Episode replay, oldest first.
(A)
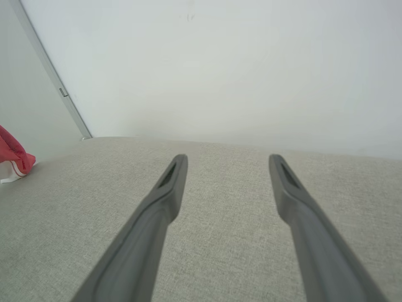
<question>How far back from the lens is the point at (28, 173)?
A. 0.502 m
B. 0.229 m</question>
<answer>A</answer>
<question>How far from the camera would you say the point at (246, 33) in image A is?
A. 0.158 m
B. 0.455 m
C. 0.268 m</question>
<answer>B</answer>
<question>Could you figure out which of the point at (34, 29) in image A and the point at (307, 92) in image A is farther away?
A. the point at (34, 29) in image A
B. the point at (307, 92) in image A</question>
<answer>A</answer>
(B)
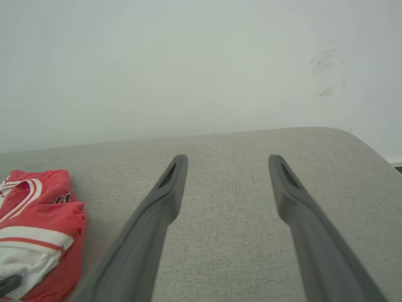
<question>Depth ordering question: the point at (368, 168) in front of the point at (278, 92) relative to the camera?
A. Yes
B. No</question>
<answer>A</answer>
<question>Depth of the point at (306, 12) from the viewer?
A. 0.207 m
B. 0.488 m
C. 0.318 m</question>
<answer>B</answer>
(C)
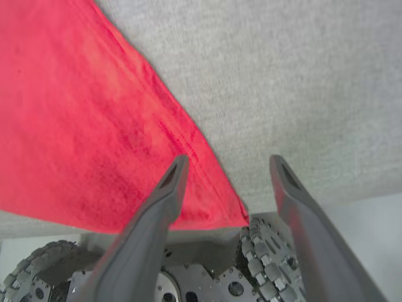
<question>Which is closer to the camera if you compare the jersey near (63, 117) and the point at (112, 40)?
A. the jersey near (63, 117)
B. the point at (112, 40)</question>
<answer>B</answer>
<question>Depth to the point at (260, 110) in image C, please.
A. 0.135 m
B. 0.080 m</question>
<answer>A</answer>
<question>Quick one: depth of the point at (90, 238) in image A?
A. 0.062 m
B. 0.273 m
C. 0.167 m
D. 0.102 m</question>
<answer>B</answer>
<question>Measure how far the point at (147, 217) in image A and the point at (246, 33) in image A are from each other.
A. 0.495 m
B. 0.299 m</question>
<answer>A</answer>
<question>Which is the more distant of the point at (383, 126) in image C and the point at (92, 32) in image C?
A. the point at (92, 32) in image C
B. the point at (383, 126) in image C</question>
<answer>A</answer>
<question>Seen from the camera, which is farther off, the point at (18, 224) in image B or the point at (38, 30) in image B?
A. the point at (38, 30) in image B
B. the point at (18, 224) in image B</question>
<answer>A</answer>
